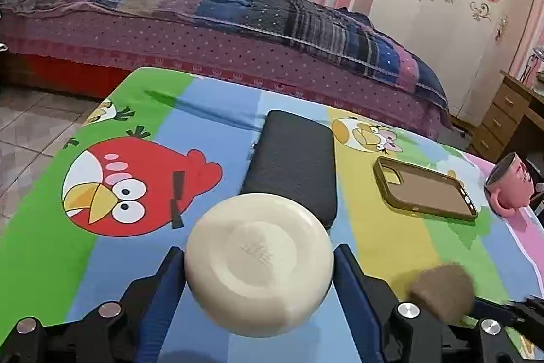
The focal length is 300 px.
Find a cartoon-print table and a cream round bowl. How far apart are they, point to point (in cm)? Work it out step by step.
Cartoon-print table: pixel (29, 258), depth: about 14.9 cm
Cream round bowl: pixel (258, 263), depth: about 10.6 cm
Difference across the image: about 15.0 cm
Depth difference = 14.9 - 10.6 = 4.3 cm
Distance = sqrt(difference across the image^2 + depth difference^2) = sqrt(15.0^2 + 4.3^2) = 15.6 cm
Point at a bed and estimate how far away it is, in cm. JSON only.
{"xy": [209, 19], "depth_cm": 92.2}
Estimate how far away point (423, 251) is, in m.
0.244
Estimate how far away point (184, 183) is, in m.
0.241
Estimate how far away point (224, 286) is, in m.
0.101
